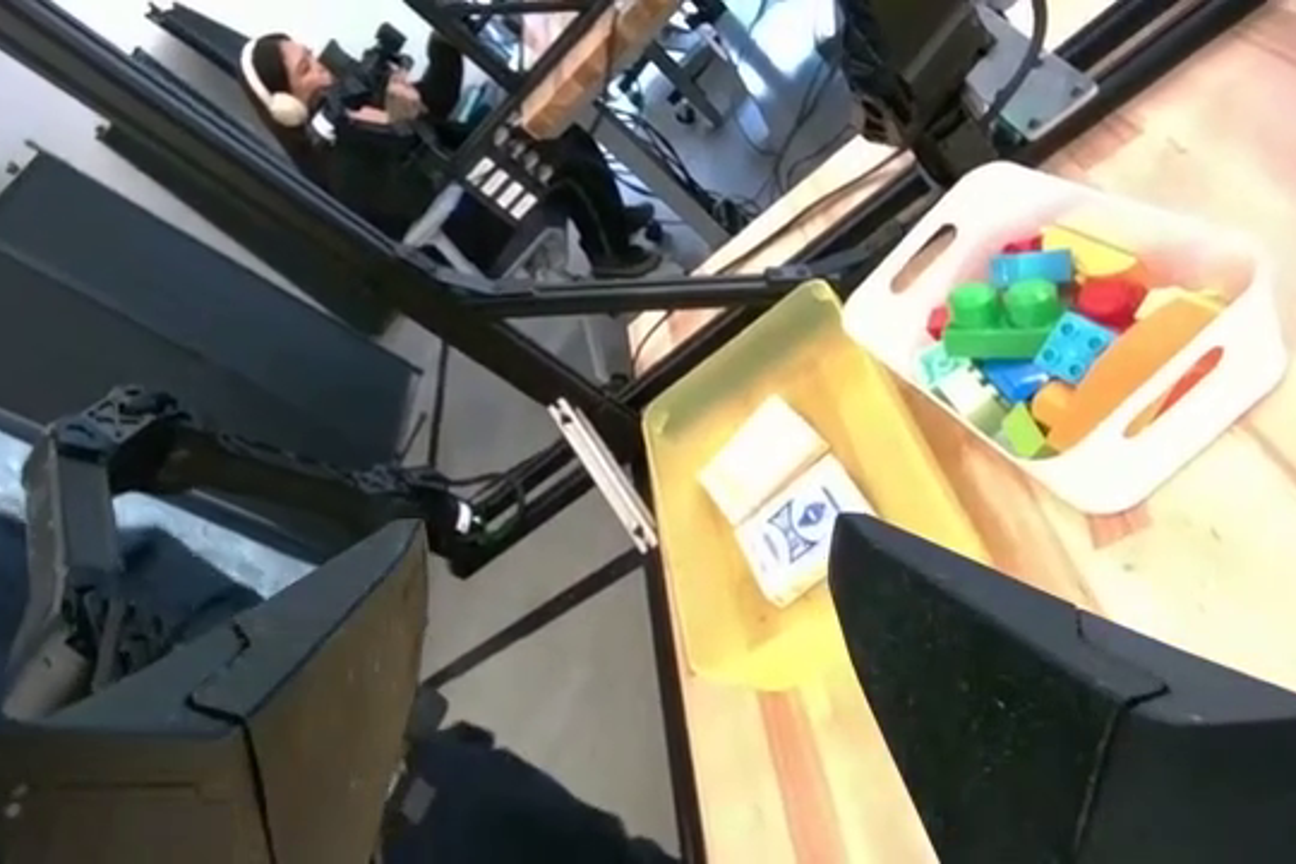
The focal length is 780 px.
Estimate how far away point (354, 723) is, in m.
0.078
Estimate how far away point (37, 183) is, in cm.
287.9
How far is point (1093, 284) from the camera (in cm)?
44.0
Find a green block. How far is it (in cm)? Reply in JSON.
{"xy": [1021, 433], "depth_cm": 43.4}
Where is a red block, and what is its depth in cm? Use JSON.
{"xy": [1112, 296], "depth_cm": 42.7}
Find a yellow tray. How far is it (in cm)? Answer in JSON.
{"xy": [781, 356], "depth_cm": 62.8}
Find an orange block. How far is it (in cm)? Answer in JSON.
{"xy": [1160, 334], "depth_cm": 36.3}
